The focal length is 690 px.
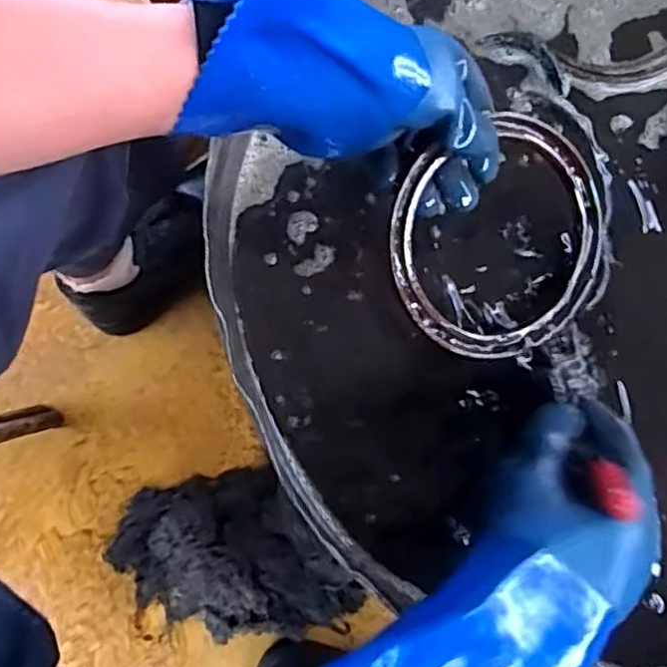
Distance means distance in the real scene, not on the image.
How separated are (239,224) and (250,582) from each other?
1.287 ft

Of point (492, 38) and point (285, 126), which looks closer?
point (285, 126)

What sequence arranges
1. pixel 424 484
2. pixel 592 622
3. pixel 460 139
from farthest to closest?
pixel 424 484, pixel 460 139, pixel 592 622

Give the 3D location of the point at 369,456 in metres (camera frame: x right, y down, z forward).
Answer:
(0.024, 0.079, 0.455)

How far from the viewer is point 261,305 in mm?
462

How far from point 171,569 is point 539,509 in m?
0.472

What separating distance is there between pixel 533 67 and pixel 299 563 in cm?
50.1

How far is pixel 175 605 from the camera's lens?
0.723 meters

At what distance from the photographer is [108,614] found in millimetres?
726

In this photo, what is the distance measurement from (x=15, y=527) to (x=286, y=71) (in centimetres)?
61.1

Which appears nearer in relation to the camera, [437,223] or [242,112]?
[242,112]

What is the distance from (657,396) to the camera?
17.89 inches

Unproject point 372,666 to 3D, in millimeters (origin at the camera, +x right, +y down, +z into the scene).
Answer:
(17, 140, 305)

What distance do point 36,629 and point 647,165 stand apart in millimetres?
495

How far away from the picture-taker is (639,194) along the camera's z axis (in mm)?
468

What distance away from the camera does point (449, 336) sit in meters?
0.428

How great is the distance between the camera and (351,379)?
0.460 m

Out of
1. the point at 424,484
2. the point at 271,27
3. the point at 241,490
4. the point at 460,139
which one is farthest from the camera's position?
the point at 241,490

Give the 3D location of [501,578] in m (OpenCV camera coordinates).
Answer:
(0.078, 0.112, 0.326)

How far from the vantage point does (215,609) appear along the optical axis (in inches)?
28.07

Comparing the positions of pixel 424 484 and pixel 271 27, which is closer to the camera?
pixel 271 27

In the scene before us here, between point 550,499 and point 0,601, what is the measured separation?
1.029 ft

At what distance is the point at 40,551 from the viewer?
0.732 meters
